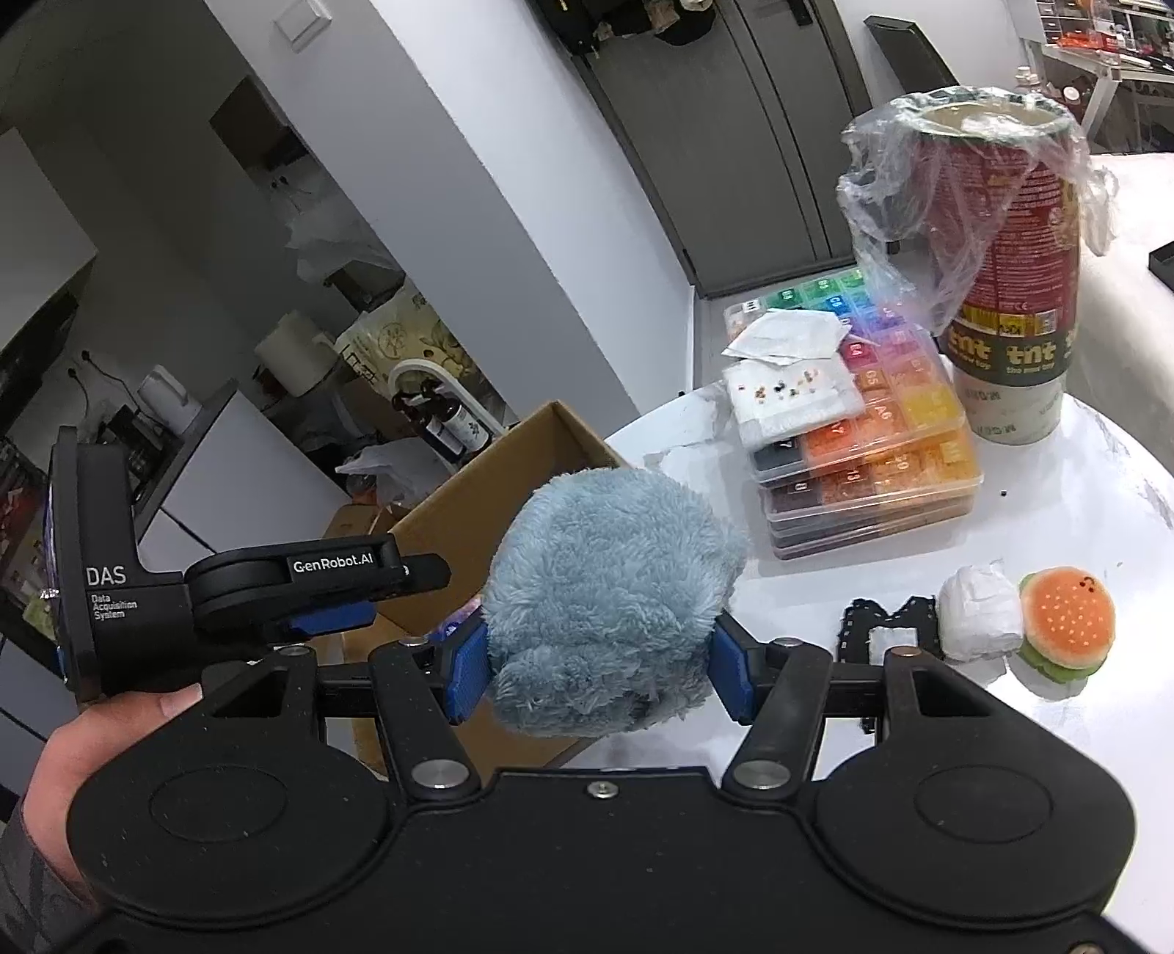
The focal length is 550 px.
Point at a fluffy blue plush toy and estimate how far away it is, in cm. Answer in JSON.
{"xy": [608, 587], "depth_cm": 12.2}
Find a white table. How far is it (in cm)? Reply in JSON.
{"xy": [1063, 470], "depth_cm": 25.1}
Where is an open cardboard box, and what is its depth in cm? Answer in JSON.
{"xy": [469, 514], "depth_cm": 36.5}
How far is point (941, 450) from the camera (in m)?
0.258
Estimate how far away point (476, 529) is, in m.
0.372
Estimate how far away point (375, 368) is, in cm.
108.6
